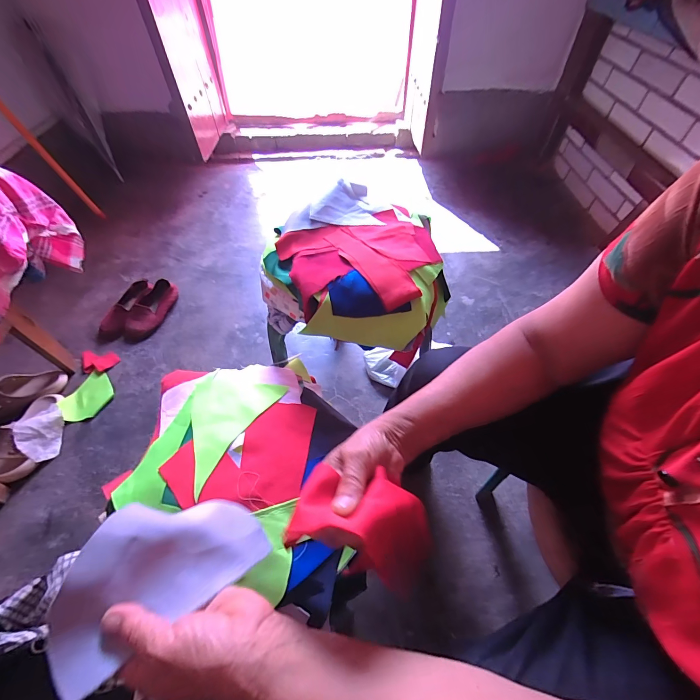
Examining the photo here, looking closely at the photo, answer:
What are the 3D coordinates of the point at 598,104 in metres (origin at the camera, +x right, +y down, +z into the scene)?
(0.933, -0.923, 1.295)

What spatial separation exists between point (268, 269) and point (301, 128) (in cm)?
152.8

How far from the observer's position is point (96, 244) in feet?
4.200

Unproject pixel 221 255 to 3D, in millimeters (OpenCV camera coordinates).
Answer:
(-474, -347, 1268)

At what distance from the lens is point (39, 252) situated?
86.3cm

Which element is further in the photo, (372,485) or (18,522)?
(18,522)

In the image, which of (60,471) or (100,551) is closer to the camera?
(100,551)

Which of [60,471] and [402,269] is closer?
[402,269]

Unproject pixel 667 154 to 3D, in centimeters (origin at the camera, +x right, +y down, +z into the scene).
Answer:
(94.5, -58.1, 102.6)

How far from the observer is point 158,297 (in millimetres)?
1069

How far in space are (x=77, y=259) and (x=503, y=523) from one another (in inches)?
47.57

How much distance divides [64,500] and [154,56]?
1377 millimetres

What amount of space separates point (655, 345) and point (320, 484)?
28.5cm

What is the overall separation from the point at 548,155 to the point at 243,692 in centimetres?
191.5

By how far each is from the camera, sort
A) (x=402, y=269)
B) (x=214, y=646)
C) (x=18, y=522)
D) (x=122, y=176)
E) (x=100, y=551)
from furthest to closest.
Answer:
(x=122, y=176) → (x=18, y=522) → (x=402, y=269) → (x=100, y=551) → (x=214, y=646)

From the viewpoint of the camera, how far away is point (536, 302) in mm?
1135

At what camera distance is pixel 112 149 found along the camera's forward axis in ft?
5.213

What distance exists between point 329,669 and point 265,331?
898 mm

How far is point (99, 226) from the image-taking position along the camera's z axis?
134.0 centimetres

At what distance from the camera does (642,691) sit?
0.248 metres

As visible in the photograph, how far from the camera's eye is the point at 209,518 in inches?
12.21

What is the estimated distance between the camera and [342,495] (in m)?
0.272

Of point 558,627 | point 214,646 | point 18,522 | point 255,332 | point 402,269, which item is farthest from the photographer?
point 255,332
